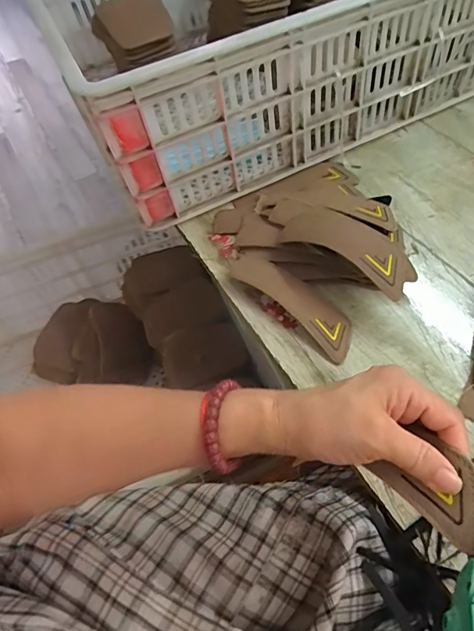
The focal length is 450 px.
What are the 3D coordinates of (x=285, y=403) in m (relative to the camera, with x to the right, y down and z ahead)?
(0.030, 0.053, 0.276)

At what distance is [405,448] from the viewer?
9.97 inches

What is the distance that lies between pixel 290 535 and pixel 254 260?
0.881 ft

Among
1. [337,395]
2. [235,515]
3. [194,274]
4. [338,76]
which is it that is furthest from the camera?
[194,274]

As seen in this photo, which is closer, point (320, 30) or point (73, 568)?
point (73, 568)

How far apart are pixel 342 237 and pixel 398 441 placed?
0.765 ft

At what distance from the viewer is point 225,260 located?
509 millimetres

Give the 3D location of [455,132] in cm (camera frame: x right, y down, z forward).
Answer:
(30.4, -25.4, 57.9)

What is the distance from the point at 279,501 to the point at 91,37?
2.481 ft

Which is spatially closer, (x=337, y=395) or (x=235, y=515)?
(x=337, y=395)

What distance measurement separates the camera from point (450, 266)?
46.3 cm

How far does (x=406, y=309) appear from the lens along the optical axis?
1.468 ft

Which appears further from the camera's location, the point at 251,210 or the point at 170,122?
the point at 251,210

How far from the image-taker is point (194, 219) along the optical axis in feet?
1.795

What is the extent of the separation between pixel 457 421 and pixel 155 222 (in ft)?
1.286

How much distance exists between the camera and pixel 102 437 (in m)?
0.283

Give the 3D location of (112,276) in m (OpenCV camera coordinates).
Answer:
(-0.234, -0.077, 0.885)

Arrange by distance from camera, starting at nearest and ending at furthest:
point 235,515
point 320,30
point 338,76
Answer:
point 235,515, point 320,30, point 338,76

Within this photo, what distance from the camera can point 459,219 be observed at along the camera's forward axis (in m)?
0.496

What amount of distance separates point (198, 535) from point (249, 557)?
4.8cm

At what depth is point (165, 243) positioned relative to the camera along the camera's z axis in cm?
86.4

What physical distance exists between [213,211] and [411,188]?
0.249m

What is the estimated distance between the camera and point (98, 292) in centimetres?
90.0
